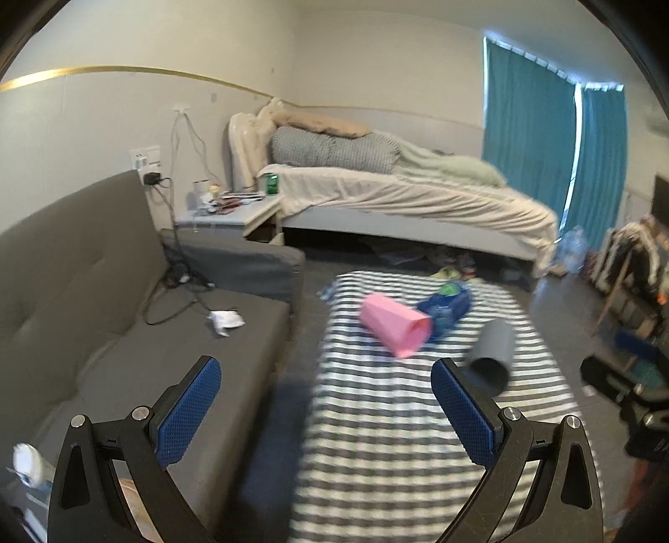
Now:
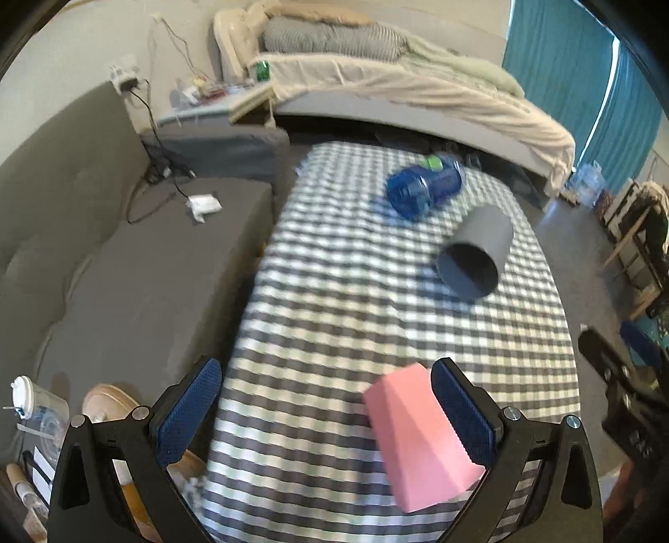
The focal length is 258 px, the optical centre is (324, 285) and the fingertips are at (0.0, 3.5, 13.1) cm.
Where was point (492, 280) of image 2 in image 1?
[504, 379]
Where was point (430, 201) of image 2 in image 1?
[450, 324]
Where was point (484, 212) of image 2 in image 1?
[492, 325]
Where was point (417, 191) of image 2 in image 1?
[437, 315]
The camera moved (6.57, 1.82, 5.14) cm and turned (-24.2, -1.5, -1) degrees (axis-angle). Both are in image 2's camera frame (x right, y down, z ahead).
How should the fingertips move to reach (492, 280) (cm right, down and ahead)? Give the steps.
Same point in image 1: (504, 379)
Lens distortion: too large to triangulate
Estimated depth ≈ 22.8 cm
Right of the camera ≈ 17.5 cm
Down from the camera ≈ -0.6 cm
From the fingertips = (right, down, depth) - fingertips = (17.5, -0.6, 22.8) - (0.0, 3.5, 13.1) = (17.5, -4.1, 9.7) cm
Between the fingers? no
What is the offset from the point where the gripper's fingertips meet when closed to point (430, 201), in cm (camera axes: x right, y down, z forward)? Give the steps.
Same point in image 1: (450, 324)
Lens distortion: too large to triangulate
Estimated depth ≈ 27.8 cm
Right of the camera ≈ 12.6 cm
Down from the camera ≈ -10.1 cm
From the fingertips = (right, down, depth) - fingertips = (12.6, -10.1, 27.8) - (0.0, 3.5, 13.1) = (12.6, -13.6, 14.7) cm
Between the fingers? no
